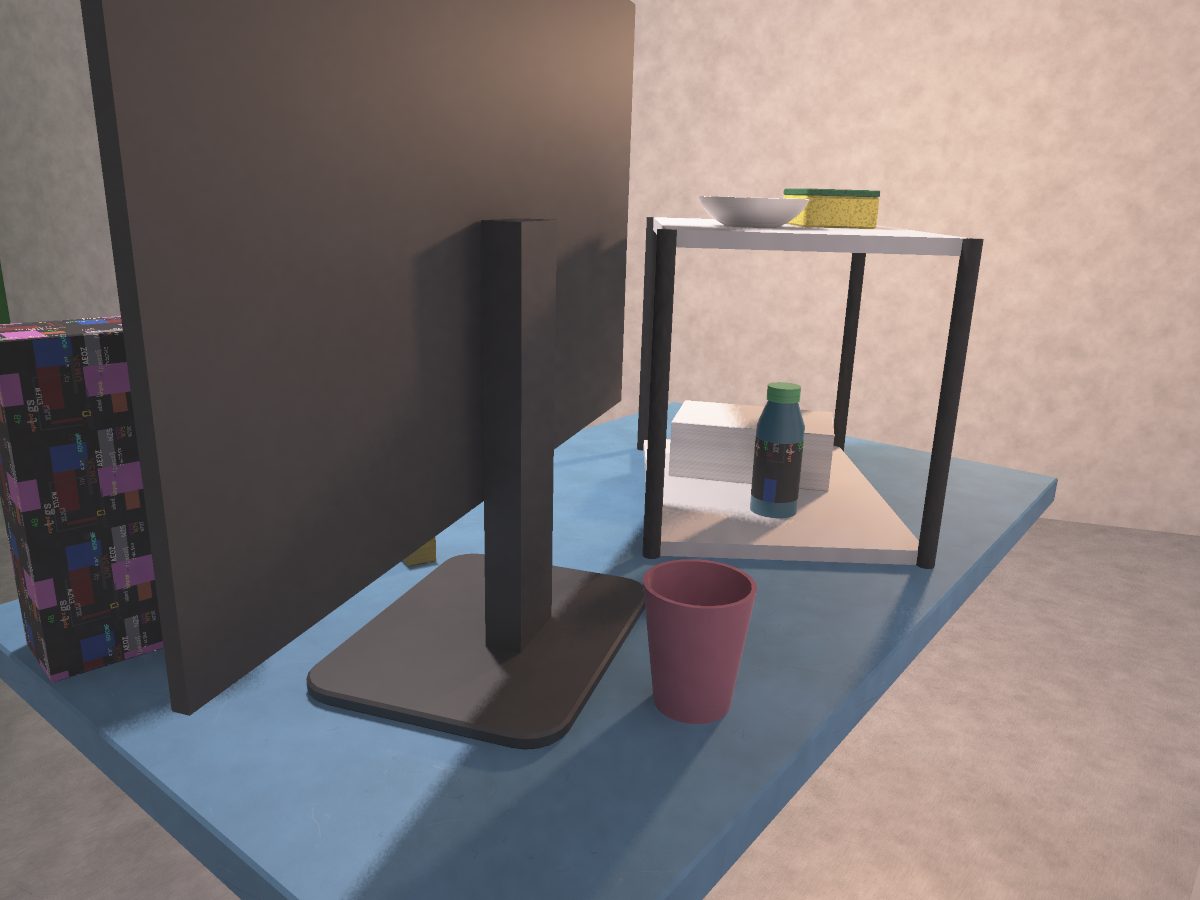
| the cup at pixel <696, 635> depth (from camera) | 19.1 inches |
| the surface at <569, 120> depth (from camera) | 24.0 inches |
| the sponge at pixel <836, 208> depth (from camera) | 31.3 inches |
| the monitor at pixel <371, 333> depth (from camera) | 15.9 inches |
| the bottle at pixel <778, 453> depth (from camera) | 30.9 inches |
